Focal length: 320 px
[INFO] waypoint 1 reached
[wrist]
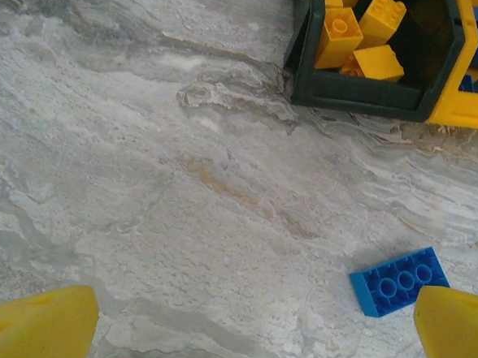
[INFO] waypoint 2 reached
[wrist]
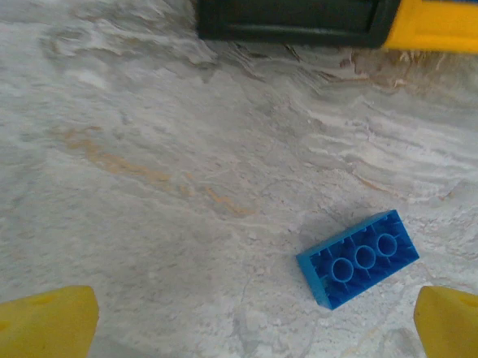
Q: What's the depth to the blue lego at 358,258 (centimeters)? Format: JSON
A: {"value_cm": 18.5}
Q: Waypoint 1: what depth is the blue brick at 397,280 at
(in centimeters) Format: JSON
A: {"value_cm": 22.0}
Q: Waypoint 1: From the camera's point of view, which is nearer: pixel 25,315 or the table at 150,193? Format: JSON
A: {"value": "pixel 25,315"}
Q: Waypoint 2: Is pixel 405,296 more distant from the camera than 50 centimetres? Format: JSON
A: {"value": false}
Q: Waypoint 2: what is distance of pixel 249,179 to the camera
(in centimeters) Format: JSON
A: {"value_cm": 19.8}
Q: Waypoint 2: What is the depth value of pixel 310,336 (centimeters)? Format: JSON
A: {"value_cm": 18.4}
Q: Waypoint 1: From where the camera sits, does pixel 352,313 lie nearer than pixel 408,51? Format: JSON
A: {"value": true}
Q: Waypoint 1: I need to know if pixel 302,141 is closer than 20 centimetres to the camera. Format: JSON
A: {"value": false}
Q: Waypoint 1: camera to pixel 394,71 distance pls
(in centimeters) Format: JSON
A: {"value_cm": 26.9}
